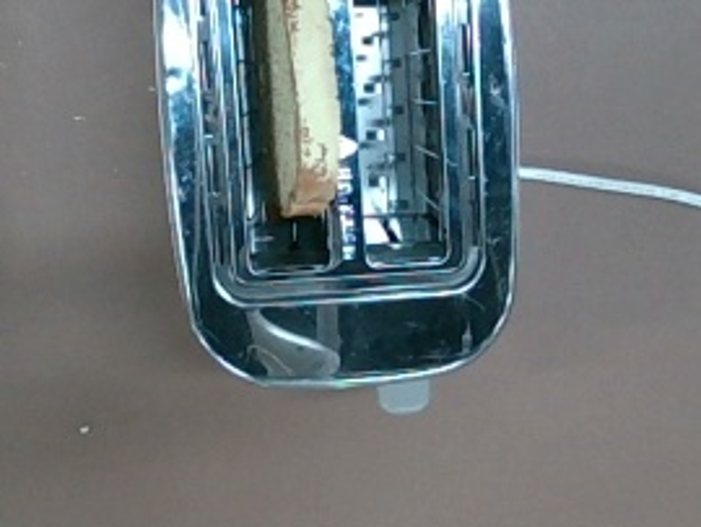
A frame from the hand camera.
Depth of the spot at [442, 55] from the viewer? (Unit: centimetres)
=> Roughly 44cm.
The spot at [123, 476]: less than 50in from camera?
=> Yes
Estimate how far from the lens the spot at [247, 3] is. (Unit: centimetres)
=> Close to 44cm.
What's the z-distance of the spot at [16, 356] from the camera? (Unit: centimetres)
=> I'd say 63cm.
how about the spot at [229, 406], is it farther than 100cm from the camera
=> No
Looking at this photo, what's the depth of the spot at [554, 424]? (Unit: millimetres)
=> 650mm.
